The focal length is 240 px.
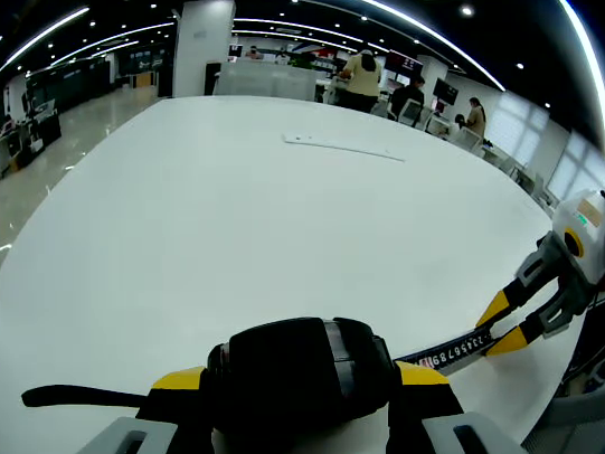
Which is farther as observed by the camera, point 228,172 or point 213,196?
point 228,172

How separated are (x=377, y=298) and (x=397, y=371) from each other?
0.118 meters

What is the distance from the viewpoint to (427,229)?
12.15 inches

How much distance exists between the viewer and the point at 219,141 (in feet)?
1.373

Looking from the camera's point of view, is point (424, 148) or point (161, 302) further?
point (424, 148)

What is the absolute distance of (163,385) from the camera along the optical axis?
0.225ft

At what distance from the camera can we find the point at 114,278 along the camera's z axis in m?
0.159

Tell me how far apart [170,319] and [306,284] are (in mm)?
117

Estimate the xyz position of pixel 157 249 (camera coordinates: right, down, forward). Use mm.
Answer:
(-139, 18, 196)

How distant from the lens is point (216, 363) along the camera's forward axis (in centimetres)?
8.1

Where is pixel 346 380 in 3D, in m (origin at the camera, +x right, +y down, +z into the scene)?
(0.014, 0.050, 0.064)

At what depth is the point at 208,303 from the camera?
0.166 m

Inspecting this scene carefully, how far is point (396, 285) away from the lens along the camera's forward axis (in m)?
0.215

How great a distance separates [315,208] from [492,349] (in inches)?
10.22

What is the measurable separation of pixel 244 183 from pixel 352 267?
0.179 m

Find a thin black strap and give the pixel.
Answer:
[77, 395]

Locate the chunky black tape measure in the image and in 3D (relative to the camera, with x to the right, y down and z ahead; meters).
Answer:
[294, 355], at (-0.003, 0.040, 0.067)

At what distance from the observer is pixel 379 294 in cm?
20.3

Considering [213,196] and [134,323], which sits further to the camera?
[213,196]
